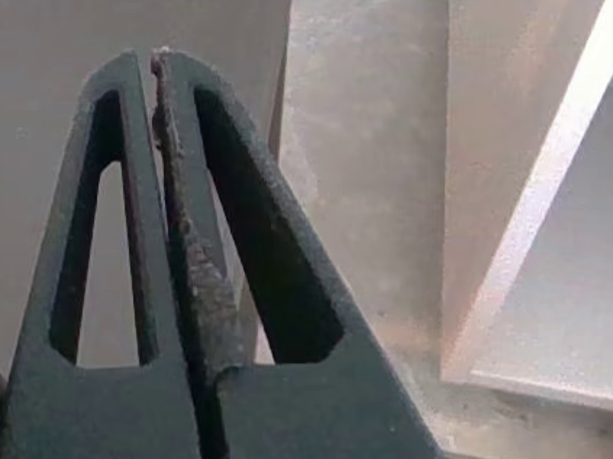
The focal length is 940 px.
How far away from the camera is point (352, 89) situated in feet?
3.268

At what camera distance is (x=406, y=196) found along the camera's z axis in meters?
0.932

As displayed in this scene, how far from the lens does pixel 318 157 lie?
94.8cm

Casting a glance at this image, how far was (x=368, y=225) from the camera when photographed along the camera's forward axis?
2.995 ft

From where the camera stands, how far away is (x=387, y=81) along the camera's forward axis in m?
1.004

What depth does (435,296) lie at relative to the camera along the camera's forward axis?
0.880m
